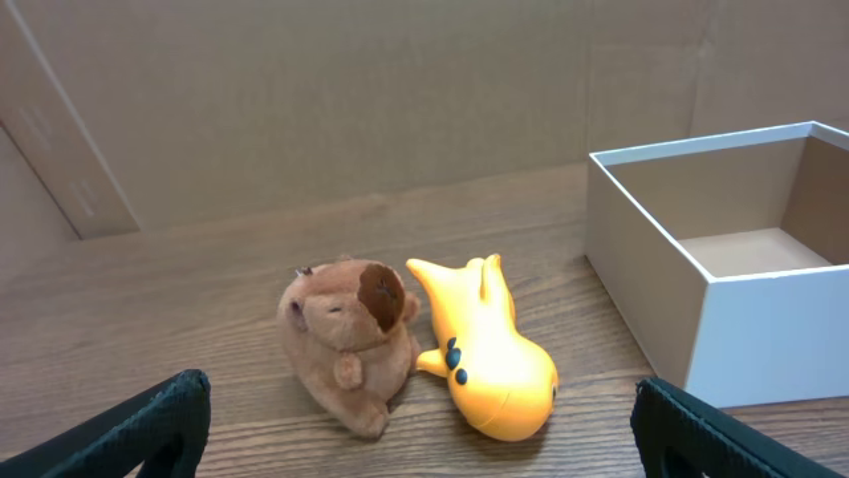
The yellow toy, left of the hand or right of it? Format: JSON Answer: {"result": "right"}
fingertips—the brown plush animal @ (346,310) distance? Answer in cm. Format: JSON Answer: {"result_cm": 15.9}
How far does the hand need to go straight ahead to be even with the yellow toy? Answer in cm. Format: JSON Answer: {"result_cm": 11.3}
